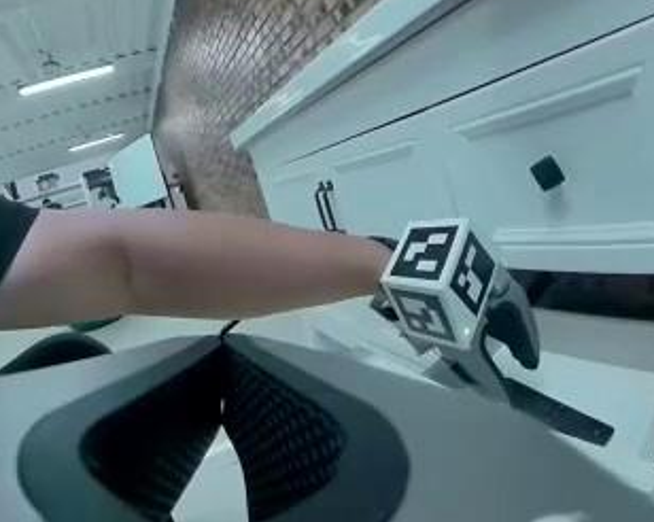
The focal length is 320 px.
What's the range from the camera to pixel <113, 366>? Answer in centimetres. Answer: Roughly 6 cm
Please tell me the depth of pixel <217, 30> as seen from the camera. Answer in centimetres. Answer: Roughly 159 cm
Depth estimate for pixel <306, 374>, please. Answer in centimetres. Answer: Roughly 8 cm
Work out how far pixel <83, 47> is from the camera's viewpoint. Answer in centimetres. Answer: Roughly 223 cm
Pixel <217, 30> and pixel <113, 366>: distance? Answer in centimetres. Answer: Roughly 220 cm
